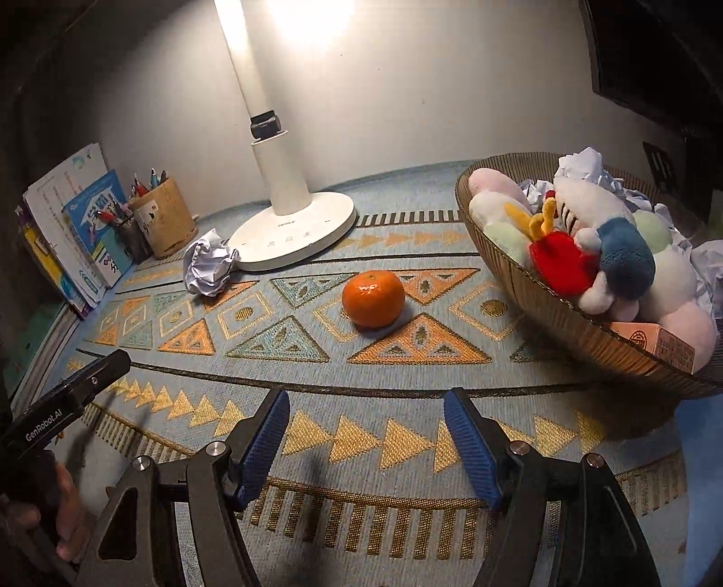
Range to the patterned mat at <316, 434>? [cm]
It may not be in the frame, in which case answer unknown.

14.4 centimeters or so.

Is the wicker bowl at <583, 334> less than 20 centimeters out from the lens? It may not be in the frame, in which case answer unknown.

Yes.

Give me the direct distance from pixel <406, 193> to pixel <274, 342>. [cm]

The distance is about 25.5 centimeters.

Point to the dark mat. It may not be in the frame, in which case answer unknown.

unknown

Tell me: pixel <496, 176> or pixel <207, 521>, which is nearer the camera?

Going with pixel <207, 521>.

